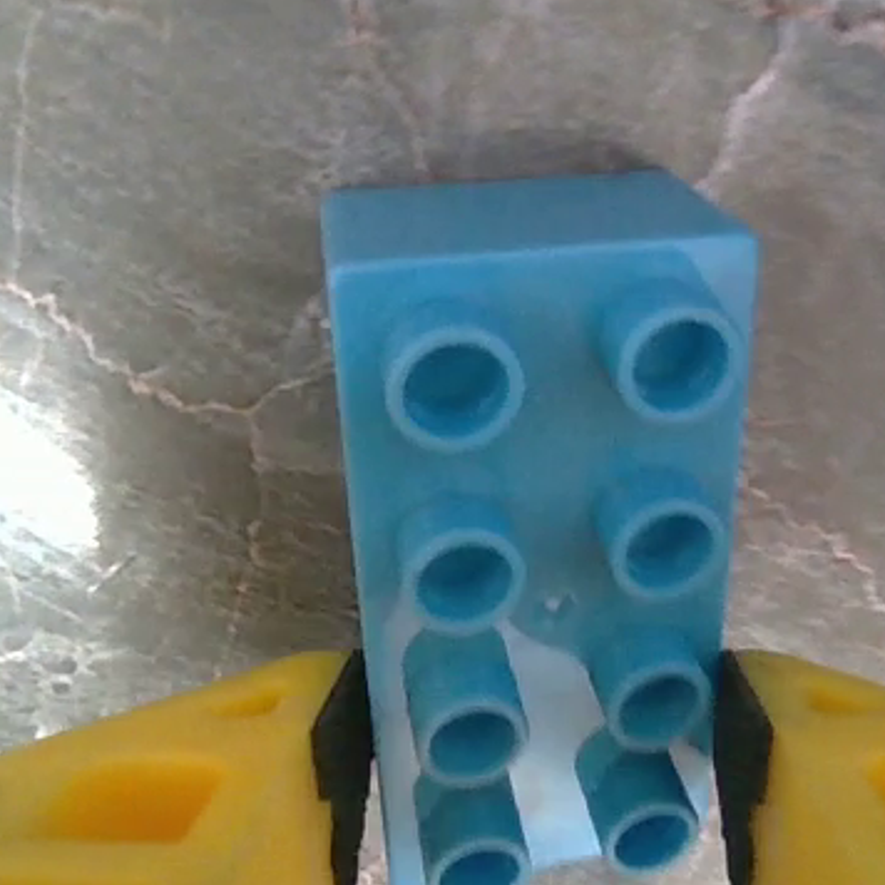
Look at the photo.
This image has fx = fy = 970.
### Quick one: depth of the blue lego @ (543, 336)? Roughly is fine. Tell me briefly.
Close to 3 inches.

